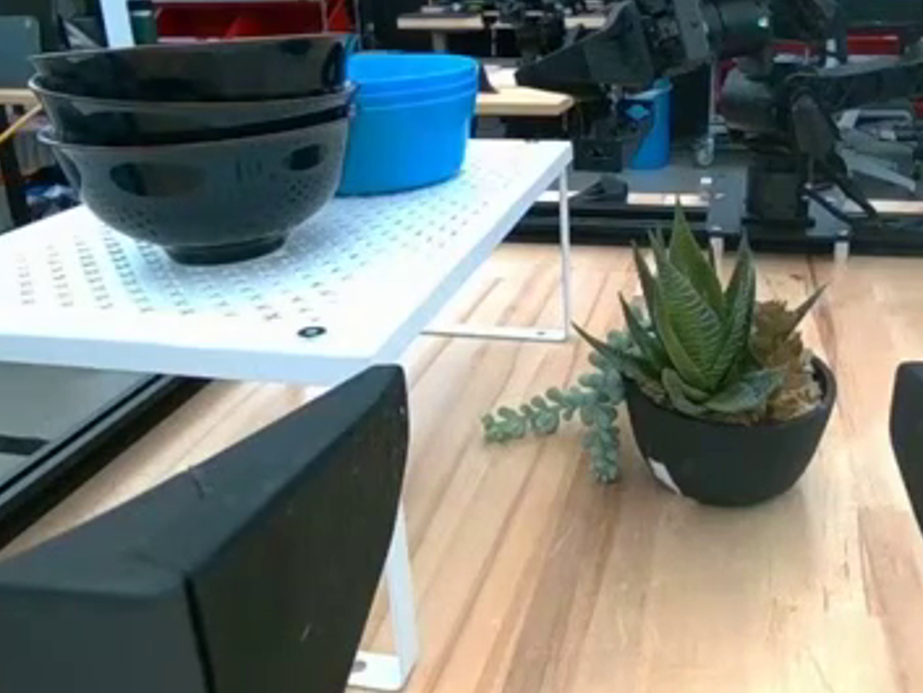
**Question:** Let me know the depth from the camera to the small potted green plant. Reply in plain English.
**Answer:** Its depth is about 378 mm.

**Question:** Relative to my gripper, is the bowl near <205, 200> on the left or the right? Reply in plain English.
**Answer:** Looks like left.

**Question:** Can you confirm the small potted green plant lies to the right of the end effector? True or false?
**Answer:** True

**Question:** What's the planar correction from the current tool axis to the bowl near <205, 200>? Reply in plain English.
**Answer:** Move the gripper 147 mm to the left and 27 mm down.

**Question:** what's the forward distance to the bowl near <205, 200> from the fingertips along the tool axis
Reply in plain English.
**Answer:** Roughly 197 mm.

